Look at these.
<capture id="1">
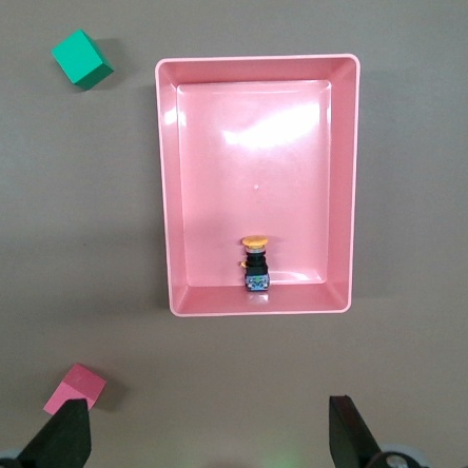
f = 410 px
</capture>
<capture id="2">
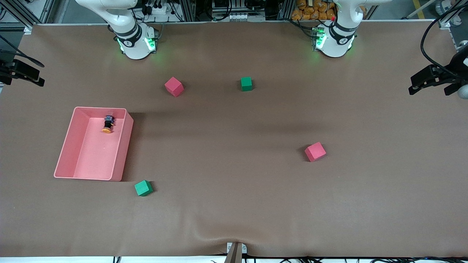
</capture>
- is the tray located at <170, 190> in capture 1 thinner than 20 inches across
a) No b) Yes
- b
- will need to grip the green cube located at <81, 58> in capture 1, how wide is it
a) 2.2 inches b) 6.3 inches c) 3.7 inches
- a
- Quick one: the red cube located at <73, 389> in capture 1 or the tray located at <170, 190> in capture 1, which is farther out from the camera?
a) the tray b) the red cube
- b
